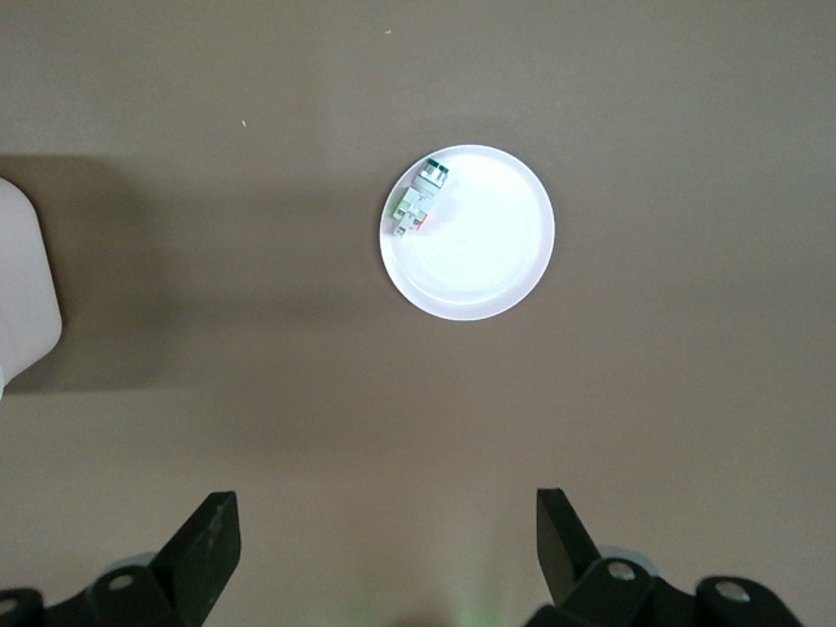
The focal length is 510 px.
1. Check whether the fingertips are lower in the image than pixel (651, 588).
no
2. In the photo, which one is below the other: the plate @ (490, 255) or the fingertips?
the fingertips
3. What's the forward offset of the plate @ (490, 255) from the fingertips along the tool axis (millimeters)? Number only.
398
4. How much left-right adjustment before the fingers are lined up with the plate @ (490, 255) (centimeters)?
right by 9.0
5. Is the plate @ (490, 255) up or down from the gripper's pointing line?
up
